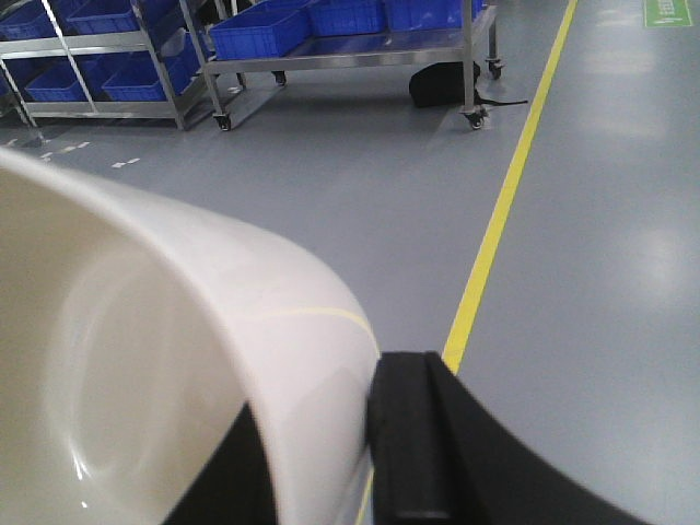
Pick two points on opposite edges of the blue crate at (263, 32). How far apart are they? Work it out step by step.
Real size ≈ 48.6 cm
Edge pixels: (211, 36), (306, 30)
Size in pixels = √((306 - 211)² + (36 - 30)²) = 95 px
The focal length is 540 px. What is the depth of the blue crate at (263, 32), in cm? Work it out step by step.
Distance = focal length × real size / size in pixels = 540 × 48.6 / 95 = 276.3 cm
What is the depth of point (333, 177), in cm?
234.0
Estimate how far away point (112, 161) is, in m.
2.90
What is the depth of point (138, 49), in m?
2.88
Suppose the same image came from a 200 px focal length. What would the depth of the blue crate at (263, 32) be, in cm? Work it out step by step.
Distance = focal length × real size / size in pixels = 200 × 48.6 / 95 = 102.3 cm
